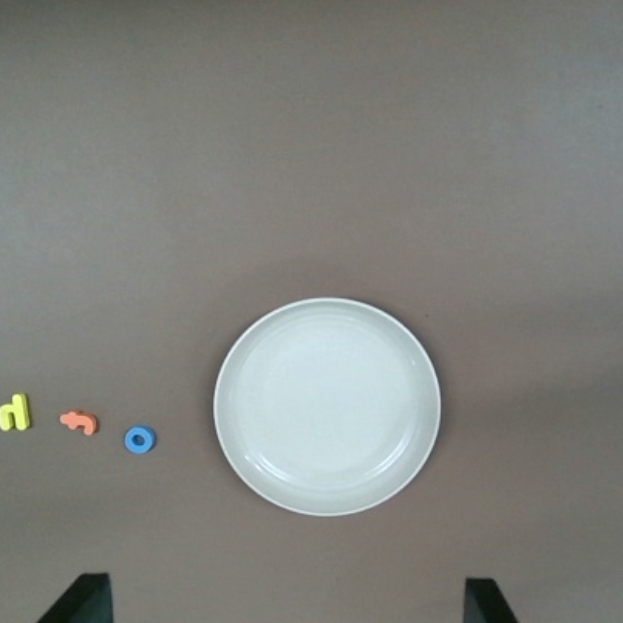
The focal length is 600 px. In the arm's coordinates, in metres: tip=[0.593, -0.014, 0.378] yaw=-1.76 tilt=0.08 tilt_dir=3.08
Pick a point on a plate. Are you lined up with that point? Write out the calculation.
Plate: at (326, 387)
Going straight down, the gripper lands at: (312, 359)
Offset right in the image ≈ 0.012 m
Offset up in the image ≈ -0.026 m
Image right, in the arm's axes = (cos(yaw), sin(yaw)) = (cos(-1.76), sin(-1.76)) = (-0.188, -0.982)
Image up, in the arm's axes = (-sin(yaw), cos(yaw)) = (0.982, -0.188)
Move = offset right · image right + offset up · image up = 0.012 · (-0.188, -0.982) + (-0.026) · (0.982, -0.188) = (-0.028, -0.007) m
New position = tip + move = (0.593, -0.014) + (-0.028, -0.007) = (0.565, -0.021) m
Distance to move = √((-0.028)² + (-0.007)²) = 0.029 m
Lined up (within 0.02 m)? 0.029 ≥ 0.02, so no
